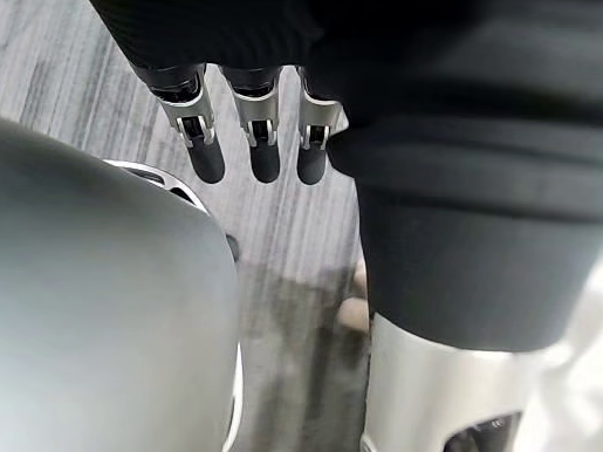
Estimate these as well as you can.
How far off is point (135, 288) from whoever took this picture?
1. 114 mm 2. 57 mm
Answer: 1
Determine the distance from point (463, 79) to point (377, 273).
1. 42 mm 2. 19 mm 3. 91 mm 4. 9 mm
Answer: 1
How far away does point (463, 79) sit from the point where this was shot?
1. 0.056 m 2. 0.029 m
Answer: 1
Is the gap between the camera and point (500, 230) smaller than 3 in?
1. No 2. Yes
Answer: 2
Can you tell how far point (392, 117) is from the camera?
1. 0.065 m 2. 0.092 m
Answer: 1
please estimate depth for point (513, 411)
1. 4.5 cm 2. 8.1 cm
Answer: 2
